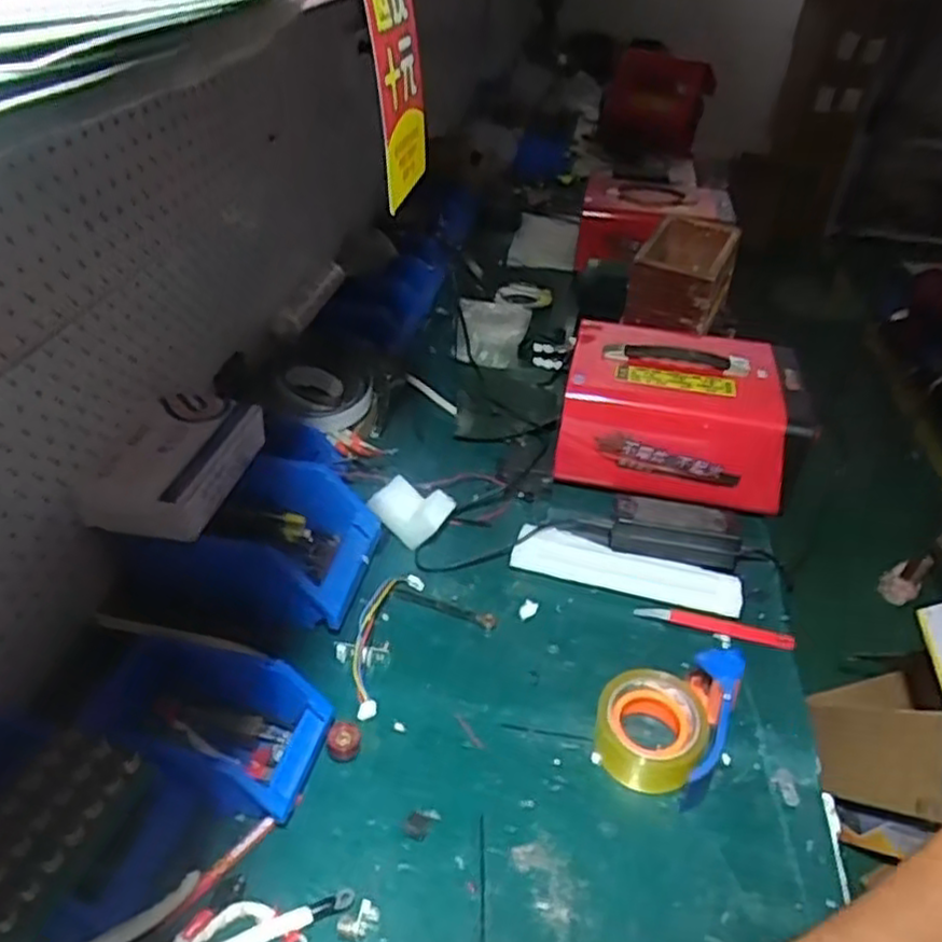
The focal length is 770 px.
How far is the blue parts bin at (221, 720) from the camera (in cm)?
68.0
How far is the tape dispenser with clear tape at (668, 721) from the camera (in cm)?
72.4
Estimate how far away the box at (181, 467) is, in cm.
80.3
